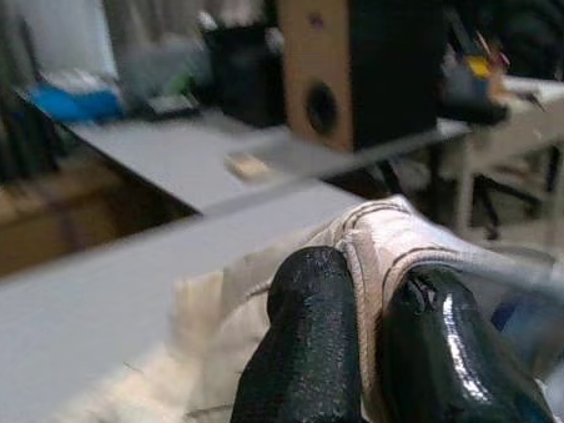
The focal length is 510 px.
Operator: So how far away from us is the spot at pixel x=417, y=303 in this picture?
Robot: The distance between the lens and the spot at pixel x=417, y=303 is 0.076 m.
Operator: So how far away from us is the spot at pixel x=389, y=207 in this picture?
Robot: The distance between the lens and the spot at pixel x=389, y=207 is 0.115 m.
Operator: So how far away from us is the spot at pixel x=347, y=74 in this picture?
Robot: The distance between the lens and the spot at pixel x=347, y=74 is 0.918 m.
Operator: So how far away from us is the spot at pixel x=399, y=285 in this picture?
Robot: The distance between the lens and the spot at pixel x=399, y=285 is 0.083 m.
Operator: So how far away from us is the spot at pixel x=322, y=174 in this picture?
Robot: The distance between the lens and the spot at pixel x=322, y=174 is 0.913 m.
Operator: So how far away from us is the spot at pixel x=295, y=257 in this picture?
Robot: The distance between the lens and the spot at pixel x=295, y=257 is 0.089 m.
